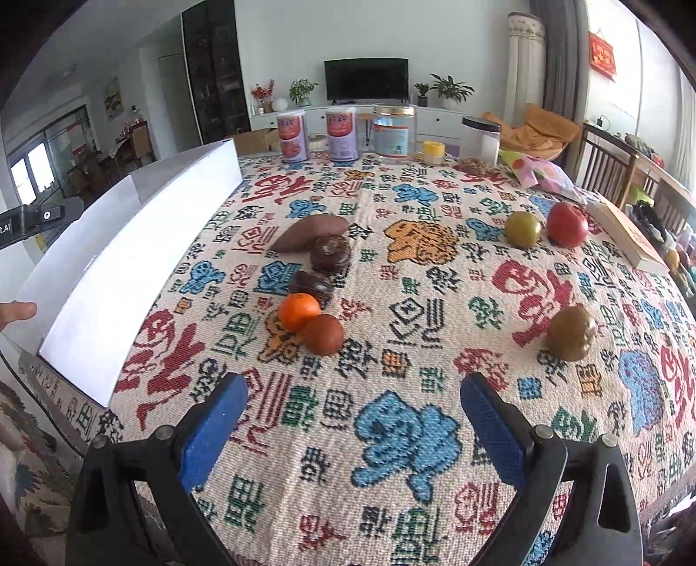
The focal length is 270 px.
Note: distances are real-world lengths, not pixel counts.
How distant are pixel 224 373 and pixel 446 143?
115.07 inches

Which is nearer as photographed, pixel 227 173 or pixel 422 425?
pixel 422 425

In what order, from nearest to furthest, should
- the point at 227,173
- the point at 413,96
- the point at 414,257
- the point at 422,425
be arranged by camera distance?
1. the point at 422,425
2. the point at 414,257
3. the point at 227,173
4. the point at 413,96

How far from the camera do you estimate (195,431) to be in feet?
0.22

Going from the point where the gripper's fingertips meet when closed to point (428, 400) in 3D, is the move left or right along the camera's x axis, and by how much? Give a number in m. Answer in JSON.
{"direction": "right", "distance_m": 0.054}

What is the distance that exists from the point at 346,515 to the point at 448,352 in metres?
0.14

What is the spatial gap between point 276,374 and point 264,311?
69 mm

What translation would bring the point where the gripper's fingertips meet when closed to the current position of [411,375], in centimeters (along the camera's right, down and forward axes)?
(4.4, 2.0, 6.4)

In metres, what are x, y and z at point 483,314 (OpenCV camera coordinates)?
(0.122, 0.013, 0.228)

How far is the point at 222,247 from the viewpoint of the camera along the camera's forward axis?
325mm

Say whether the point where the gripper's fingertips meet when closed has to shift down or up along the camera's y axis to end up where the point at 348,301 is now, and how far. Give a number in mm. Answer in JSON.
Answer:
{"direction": "up", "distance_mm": 35}

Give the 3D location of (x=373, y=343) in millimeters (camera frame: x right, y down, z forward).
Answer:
(17, 35, 214)

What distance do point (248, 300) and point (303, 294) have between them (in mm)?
76

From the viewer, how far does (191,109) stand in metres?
2.91

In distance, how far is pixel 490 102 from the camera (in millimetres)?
1953

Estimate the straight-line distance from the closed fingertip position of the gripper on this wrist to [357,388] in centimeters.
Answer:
6.5

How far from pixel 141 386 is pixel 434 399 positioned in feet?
0.85

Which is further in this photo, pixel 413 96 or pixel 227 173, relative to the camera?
pixel 413 96

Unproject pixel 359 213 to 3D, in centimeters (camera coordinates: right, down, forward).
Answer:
(1.1, -11.8, 35.4)

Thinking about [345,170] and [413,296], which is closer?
[413,296]

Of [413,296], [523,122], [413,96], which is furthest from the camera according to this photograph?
[413,96]

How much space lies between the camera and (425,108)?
2.12 meters

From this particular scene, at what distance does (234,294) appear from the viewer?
0.26 metres

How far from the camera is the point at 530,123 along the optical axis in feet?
5.17

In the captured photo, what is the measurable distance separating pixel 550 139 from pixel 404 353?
232.9cm

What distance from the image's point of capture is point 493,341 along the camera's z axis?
207 millimetres

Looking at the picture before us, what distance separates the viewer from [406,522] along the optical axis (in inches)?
4.71
